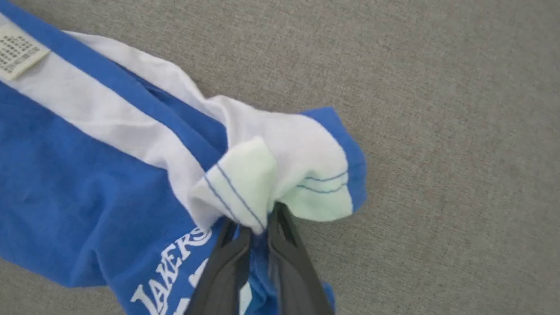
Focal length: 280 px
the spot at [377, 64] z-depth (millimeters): 184
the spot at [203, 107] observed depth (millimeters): 151
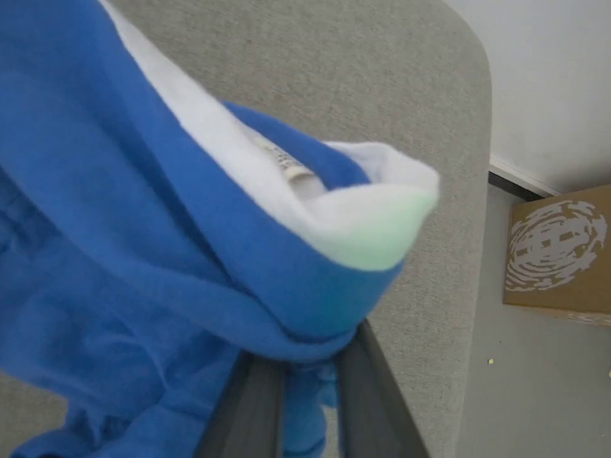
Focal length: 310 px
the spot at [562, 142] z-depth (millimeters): 558
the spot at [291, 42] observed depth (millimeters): 212
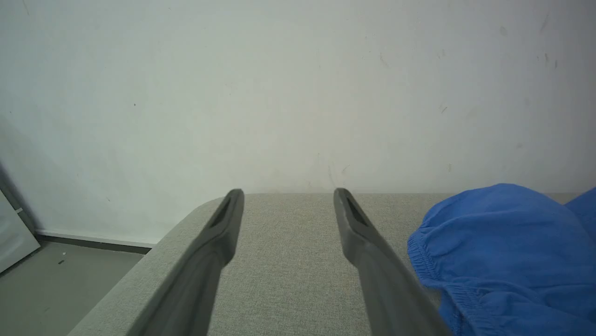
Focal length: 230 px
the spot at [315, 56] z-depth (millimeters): 460
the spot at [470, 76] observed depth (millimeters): 417
